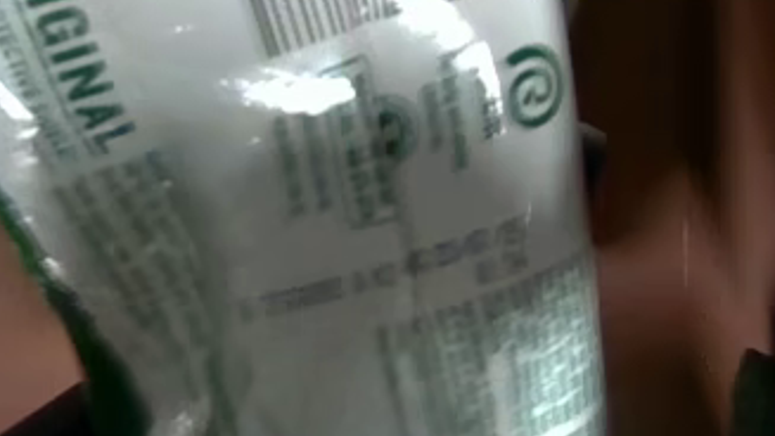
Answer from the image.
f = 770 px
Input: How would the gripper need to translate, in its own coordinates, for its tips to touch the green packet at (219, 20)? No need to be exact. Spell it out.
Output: left by one inch, up by two inches, back by zero inches
